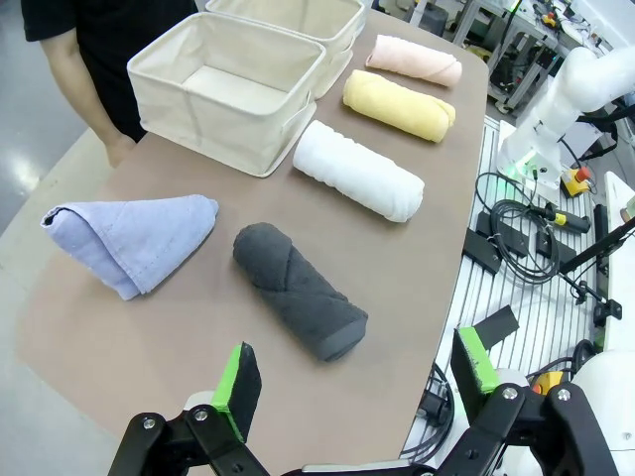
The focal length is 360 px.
Q1. Judging from the image, how far is the brown table at pixel x=120, y=358 from the dark grey rolled terry towel at pixel x=299, y=290 in mm? Answer in JSON.
A1. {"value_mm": 266}

Q2. Judging from the image, how far is point x=94, y=317 from point x=272, y=32 in mm? Answer in JSON.
A2. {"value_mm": 554}

Q3. Judging from the image, how far is point x=166, y=352 from point x=339, y=451 in mm? Answer in JSON.
A3. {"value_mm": 267}

